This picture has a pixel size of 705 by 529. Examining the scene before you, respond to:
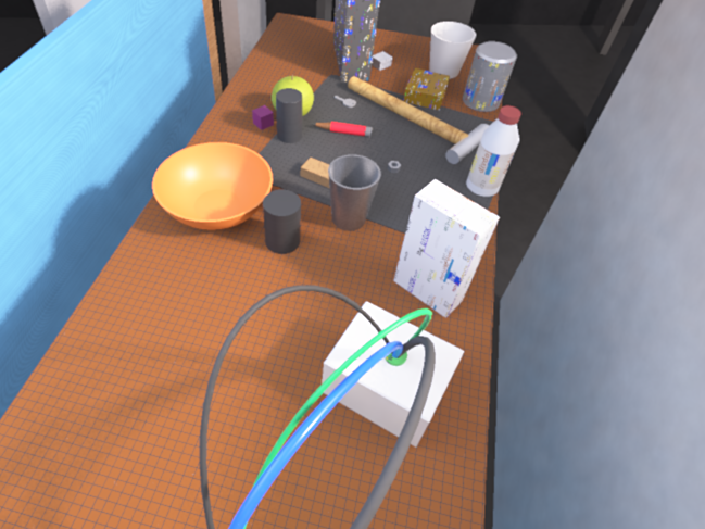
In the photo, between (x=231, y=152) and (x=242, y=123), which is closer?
(x=231, y=152)

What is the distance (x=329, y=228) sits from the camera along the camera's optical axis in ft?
2.608

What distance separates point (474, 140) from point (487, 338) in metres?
0.398

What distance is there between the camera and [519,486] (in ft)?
4.167

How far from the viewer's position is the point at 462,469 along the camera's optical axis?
57.9cm

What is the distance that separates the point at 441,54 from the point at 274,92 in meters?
0.369

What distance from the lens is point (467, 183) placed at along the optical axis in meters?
0.882

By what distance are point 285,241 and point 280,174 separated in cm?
17.9

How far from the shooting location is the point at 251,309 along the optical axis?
36.0 cm

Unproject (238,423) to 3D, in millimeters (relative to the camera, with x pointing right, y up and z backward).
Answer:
(-133, -184, -586)

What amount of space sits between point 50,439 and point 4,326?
363 millimetres

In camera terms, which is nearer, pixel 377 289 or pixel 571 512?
pixel 377 289

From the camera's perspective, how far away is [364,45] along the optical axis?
100.6cm

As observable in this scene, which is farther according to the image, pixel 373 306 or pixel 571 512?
pixel 571 512

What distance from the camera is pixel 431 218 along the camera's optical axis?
616 millimetres

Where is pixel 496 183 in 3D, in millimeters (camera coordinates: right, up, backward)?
(235, 134, -853)

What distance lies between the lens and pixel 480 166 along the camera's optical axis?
83.6 centimetres
